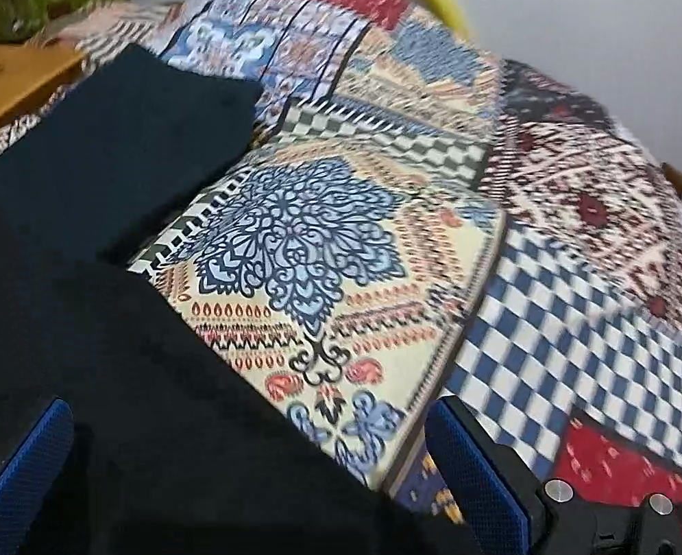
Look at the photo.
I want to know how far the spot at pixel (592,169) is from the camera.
361 millimeters

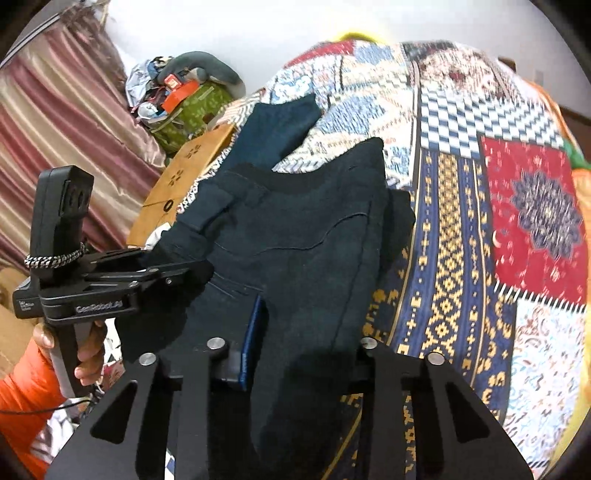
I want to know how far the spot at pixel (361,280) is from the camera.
91 millimeters

